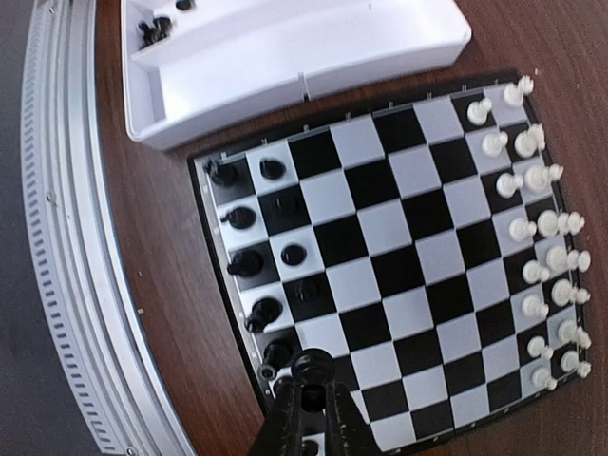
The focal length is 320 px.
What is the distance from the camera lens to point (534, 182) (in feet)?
0.657

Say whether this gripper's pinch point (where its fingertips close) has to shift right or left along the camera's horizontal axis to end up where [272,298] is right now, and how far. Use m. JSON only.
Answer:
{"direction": "left", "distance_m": 0.027}

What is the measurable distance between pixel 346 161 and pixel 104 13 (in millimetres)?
335

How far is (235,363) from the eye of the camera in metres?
0.239

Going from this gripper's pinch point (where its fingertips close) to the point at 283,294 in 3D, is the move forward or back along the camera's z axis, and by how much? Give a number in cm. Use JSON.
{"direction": "forward", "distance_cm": 12.8}

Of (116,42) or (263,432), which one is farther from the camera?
(116,42)

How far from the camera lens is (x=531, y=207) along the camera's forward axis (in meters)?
0.206

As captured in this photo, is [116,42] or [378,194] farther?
[116,42]

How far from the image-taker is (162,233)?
0.247 meters

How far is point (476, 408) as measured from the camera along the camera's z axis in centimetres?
20.5

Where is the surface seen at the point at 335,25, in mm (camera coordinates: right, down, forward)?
(23, -170, 238)

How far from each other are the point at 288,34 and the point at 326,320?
231 millimetres

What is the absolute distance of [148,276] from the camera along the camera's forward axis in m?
0.247

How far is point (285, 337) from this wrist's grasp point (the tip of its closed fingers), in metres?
0.131

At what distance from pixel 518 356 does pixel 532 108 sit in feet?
0.654

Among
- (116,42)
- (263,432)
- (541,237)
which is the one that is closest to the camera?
(263,432)

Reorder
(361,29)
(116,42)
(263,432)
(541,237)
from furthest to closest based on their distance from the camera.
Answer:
(116,42) > (361,29) > (541,237) > (263,432)

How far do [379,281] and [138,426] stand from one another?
0.883ft

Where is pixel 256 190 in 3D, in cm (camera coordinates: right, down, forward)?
(-3.7, -2.5, 22.5)

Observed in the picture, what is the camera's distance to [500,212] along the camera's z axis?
20.9cm

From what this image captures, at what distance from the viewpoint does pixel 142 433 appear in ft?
0.797

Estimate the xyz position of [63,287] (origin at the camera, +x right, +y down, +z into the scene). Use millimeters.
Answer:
(-244, 61, 253)

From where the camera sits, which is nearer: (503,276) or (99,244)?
(503,276)

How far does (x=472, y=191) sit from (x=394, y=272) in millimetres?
82

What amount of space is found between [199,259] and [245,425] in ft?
0.483

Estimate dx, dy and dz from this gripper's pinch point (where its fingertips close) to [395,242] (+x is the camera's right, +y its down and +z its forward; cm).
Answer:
(5.8, -4.3, 12.3)

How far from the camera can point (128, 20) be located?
0.732 ft
